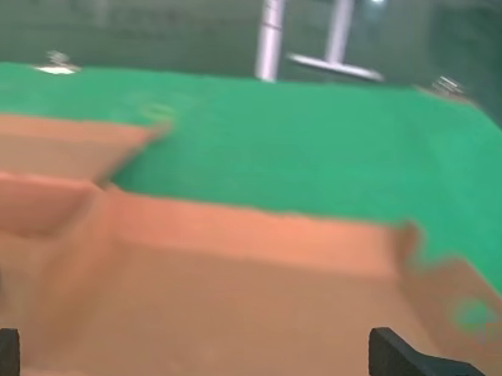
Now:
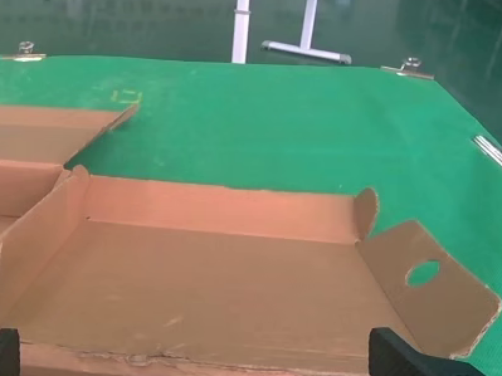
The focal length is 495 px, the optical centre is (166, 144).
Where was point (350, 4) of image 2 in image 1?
[379, 19]
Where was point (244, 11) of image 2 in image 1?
[273, 26]
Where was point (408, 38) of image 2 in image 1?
[439, 56]
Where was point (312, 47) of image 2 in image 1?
[339, 62]
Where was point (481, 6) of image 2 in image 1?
out of view
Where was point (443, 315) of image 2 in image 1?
[496, 363]
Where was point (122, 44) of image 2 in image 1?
[148, 54]
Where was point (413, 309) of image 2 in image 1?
[461, 354]
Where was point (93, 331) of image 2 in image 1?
[126, 360]
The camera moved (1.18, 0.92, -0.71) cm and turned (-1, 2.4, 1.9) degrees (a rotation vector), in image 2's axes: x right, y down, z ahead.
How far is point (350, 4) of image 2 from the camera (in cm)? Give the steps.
In image 1: (379, 19)
Lens distortion: small
With the camera's turn undone = (379, 19) rotated by (1, -2.4, -1.9) degrees = (351, 5)
Parallax in x = 351 - 350 = 1 px, too small to triangulate
Estimated depth ≈ 347.9 cm
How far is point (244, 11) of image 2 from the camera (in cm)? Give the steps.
In image 1: (273, 26)
Lens distortion: small
With the camera's turn undone = (273, 26) rotated by (1, -2.4, -1.9) degrees = (248, 15)
Parallax in x = 248 - 244 = 4 px, too small to triangulate
Estimated depth ≈ 191.1 cm
